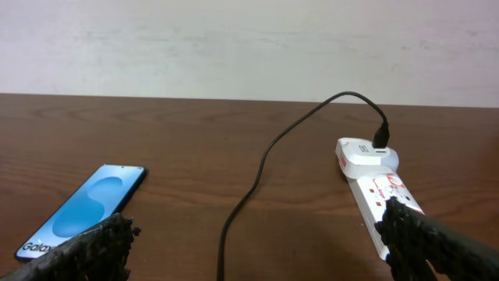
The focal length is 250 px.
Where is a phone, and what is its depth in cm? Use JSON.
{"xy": [99, 199], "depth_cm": 32.1}
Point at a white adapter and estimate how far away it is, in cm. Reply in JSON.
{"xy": [368, 164], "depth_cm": 31.7}
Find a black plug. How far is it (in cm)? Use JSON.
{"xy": [382, 136], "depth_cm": 32.6}
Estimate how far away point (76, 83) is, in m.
0.626
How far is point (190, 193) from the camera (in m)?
0.342
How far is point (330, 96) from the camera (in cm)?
58.9
